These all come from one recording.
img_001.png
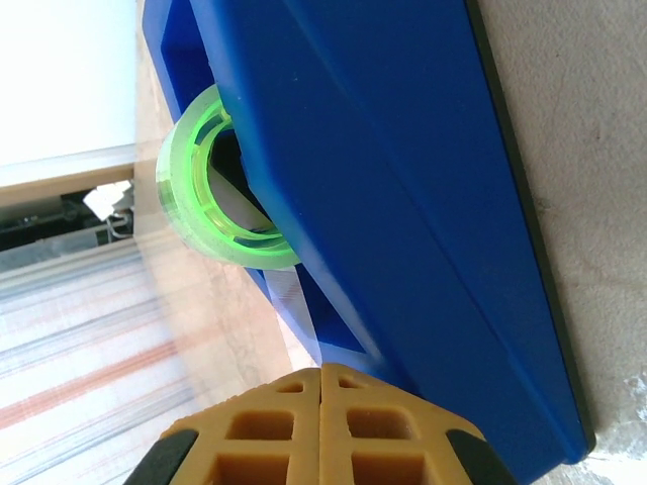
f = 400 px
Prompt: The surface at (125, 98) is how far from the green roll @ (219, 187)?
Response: 550 millimeters

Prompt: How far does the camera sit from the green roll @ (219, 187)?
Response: 80 millimeters

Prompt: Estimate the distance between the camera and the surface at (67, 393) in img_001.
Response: 792 millimeters

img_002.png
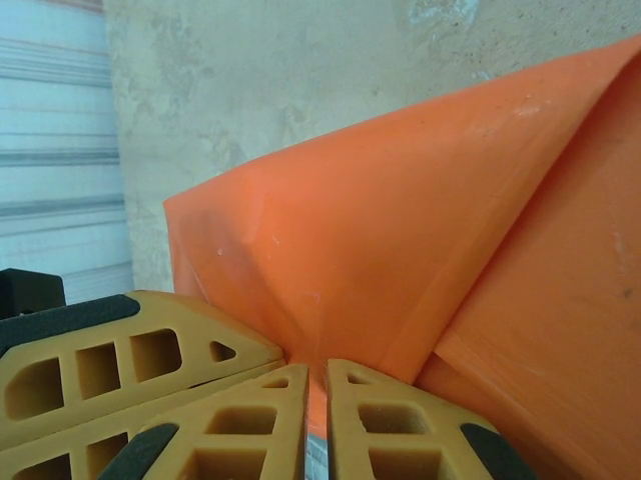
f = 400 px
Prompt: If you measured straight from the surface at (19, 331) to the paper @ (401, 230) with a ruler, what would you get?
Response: 81 millimeters

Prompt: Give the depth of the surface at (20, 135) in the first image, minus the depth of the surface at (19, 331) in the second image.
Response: 442 millimeters

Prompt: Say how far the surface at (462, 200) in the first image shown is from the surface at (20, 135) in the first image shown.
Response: 627 millimeters

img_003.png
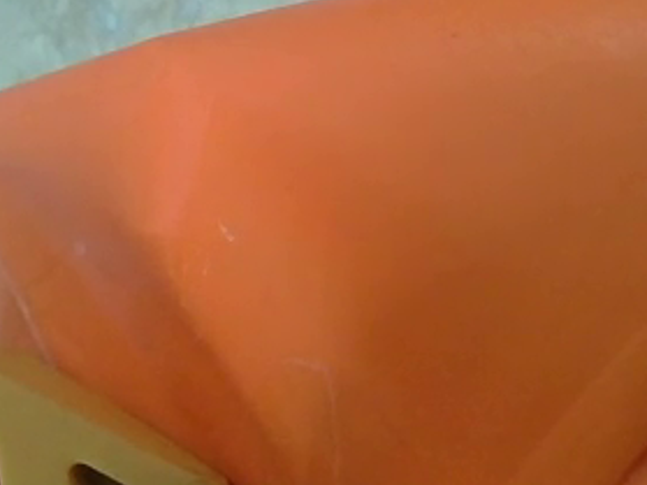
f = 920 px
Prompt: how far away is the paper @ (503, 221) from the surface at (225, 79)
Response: 36 millimeters

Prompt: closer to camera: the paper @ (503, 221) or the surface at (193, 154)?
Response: the paper @ (503, 221)

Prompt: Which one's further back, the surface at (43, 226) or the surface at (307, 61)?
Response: the surface at (43, 226)

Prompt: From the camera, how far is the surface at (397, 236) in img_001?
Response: 80 millimeters

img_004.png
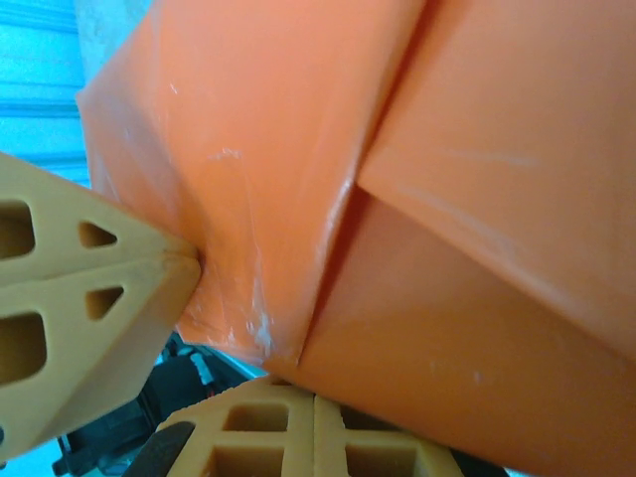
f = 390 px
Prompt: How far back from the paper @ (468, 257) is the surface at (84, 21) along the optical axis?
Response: 463 millimeters

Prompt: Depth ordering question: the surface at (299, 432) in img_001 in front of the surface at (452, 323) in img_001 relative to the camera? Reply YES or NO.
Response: YES

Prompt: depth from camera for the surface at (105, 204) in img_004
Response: 69 millimeters

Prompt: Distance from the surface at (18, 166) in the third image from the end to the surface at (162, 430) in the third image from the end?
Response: 634 millimeters

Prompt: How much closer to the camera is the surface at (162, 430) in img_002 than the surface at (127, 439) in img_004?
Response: 278 millimeters

